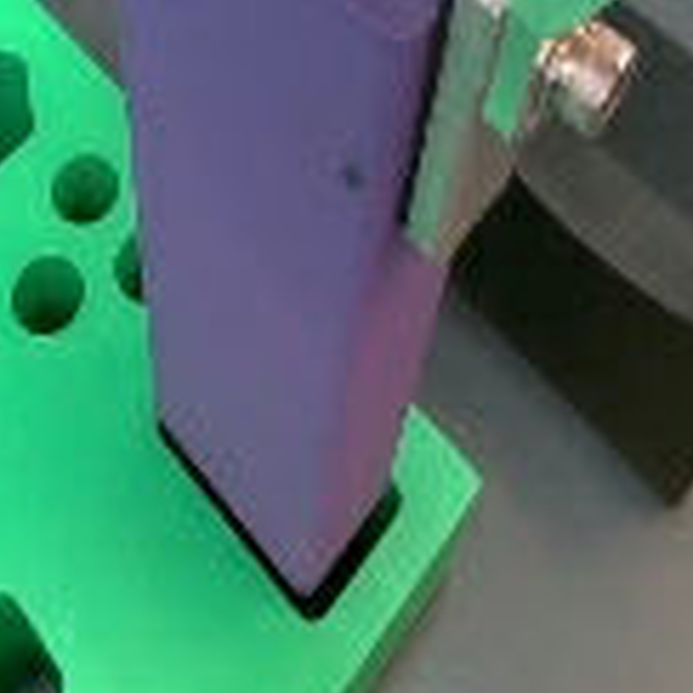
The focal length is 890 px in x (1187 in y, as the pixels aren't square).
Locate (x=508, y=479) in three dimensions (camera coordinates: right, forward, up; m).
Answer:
(0.052, 0.305, -0.032)

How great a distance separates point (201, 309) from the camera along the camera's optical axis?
0.186 meters

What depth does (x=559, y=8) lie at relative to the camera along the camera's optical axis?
0.104 meters

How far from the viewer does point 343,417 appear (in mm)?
172

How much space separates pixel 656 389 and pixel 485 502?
0.193 feet

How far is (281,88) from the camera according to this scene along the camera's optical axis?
129 mm

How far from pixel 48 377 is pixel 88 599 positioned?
0.051 m

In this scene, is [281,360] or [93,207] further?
[93,207]

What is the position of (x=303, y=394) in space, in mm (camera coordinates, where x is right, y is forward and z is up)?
(-9, 173, -7)

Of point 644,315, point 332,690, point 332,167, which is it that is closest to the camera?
point 332,167

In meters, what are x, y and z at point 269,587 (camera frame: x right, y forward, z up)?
(-0.020, 0.232, -0.046)

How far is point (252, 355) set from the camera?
0.180 meters

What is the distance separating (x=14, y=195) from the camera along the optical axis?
0.270 meters

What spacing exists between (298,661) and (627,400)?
13.1 cm

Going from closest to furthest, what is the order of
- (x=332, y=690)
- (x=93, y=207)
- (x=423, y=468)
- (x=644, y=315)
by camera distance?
1. (x=332, y=690)
2. (x=423, y=468)
3. (x=644, y=315)
4. (x=93, y=207)

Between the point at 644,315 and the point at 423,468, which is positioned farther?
the point at 644,315

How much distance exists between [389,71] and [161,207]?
0.251 feet

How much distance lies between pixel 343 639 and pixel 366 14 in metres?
0.147

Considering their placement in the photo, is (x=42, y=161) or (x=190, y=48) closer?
(x=190, y=48)

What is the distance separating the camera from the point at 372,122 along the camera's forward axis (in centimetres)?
11.9

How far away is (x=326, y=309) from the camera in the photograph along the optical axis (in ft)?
0.496

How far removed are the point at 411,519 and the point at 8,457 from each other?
109 millimetres

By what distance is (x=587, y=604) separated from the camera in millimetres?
291
